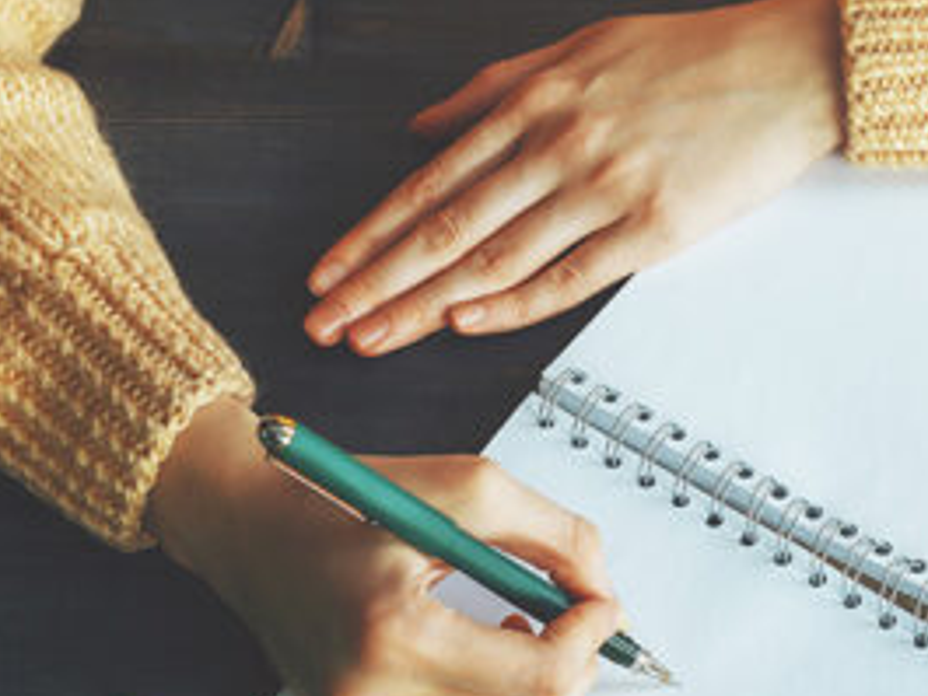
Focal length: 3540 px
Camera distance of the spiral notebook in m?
1.121 meters.
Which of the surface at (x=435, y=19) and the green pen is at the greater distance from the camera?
The surface at (x=435, y=19).
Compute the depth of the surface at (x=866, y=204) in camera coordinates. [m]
1.213 meters.
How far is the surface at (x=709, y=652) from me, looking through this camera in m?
1.109 meters.
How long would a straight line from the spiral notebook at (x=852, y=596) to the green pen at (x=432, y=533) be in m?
0.149 meters.
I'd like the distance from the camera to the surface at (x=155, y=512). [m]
1.120 meters.
